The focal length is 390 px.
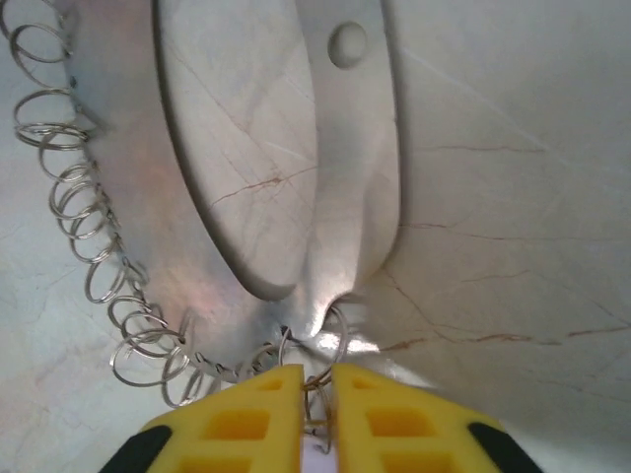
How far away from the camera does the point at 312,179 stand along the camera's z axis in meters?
0.099

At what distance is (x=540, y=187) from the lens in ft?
0.241

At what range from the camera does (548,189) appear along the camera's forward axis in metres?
0.073

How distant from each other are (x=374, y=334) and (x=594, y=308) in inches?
1.88

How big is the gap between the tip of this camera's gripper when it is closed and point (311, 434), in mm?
36

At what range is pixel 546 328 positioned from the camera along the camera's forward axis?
7.8 cm

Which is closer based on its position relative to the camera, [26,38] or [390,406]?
[390,406]

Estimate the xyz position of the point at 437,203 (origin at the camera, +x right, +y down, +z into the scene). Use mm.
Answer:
(28, -7, 84)

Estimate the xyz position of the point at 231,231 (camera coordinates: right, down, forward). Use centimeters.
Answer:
(-2.4, -0.2, 11.9)

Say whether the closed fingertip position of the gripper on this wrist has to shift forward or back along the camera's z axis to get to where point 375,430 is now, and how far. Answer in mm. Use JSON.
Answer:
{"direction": "back", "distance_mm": 20}

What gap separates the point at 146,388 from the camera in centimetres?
16.8

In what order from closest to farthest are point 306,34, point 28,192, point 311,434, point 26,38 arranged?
point 306,34, point 311,434, point 26,38, point 28,192

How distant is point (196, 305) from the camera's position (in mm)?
135

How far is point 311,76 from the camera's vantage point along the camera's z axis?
0.093 m

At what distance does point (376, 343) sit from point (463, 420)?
37mm

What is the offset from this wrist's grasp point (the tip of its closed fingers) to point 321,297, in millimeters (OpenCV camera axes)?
(2, -19, 13)

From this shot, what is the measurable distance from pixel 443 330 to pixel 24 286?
22.5 cm

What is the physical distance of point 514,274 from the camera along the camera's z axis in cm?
7.9

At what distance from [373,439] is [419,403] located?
0.58 inches

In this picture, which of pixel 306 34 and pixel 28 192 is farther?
pixel 28 192

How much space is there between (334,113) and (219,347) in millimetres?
88

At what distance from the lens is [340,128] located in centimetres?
9.2

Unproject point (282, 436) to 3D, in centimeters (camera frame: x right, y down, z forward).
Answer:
(-0.5, 3.2, 6.2)

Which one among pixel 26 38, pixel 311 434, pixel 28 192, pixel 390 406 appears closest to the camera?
pixel 390 406

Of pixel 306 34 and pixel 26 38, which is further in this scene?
pixel 26 38

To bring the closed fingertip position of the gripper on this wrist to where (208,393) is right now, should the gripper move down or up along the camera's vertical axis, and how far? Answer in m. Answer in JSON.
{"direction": "down", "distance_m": 0.024}

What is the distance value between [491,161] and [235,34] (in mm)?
72
